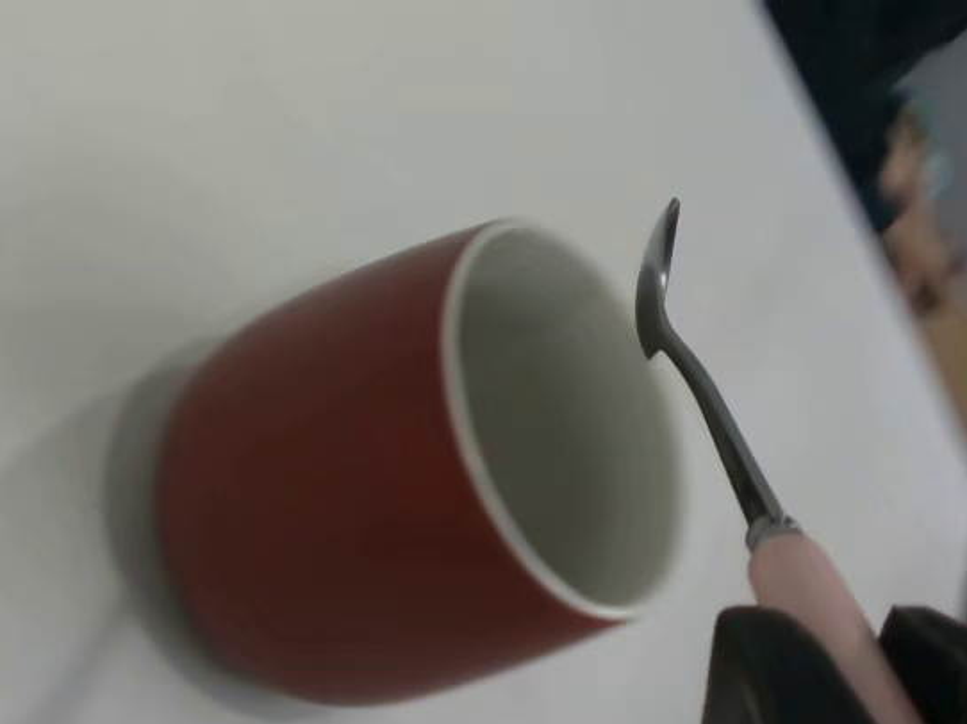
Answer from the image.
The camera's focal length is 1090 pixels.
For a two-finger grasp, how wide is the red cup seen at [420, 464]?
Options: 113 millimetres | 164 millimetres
113 millimetres
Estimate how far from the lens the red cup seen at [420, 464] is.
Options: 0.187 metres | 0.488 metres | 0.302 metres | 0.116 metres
0.187 metres
